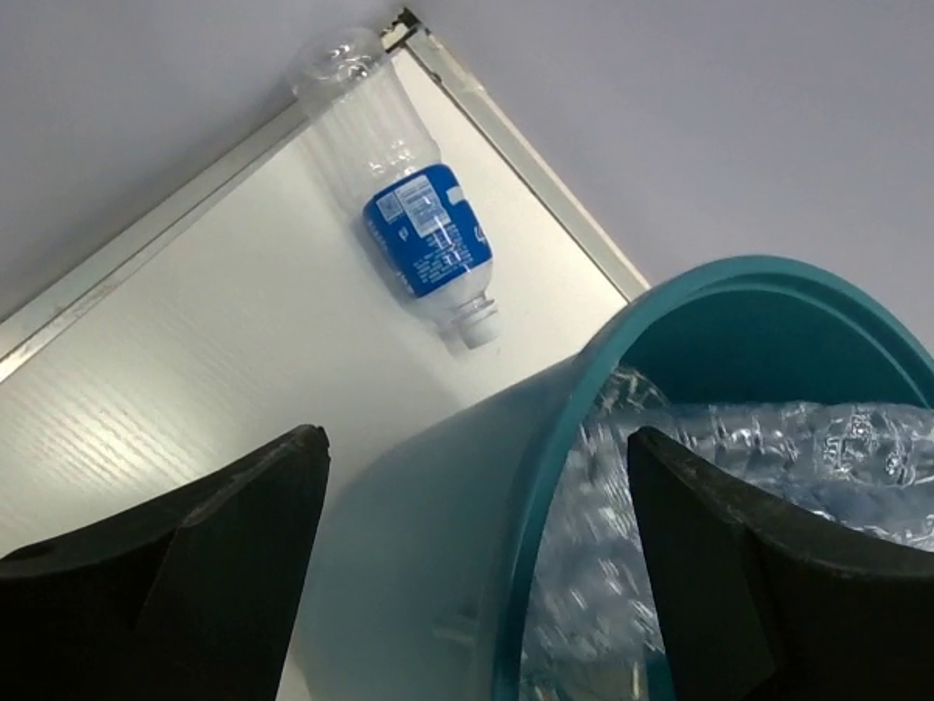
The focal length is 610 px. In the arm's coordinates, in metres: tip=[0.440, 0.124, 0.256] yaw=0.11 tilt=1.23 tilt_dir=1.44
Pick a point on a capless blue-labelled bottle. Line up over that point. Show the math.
Capless blue-labelled bottle: at (423, 243)
Spot straight below the gripper: (477, 434)
Error right in the image ≈ 0.072 m (measured in the arm's xy plane; from this camera angle, the point appears left of the landing spot)
Error up in the image ≈ 0.149 m
Image right, in the arm's axes = (cos(yaw), sin(yaw)) = (cos(0.11), sin(0.11)) = (0.994, 0.110)
Image up, in the arm's axes = (-sin(yaw), cos(yaw)) = (-0.110, 0.994)
Move = error right × image right + error up × image up = 0.072 × (0.994, 0.110) + 0.149 × (-0.110, 0.994) = (0.055, 0.156) m
Target = tip + move = (0.440, 0.124) + (0.055, 0.156) = (0.495, 0.280) m
Length of the move = √(0.055² + 0.156²) = 0.165 m
Lined up to begin with (within 0.02 m)? 0.165 ≥ 0.02, so no
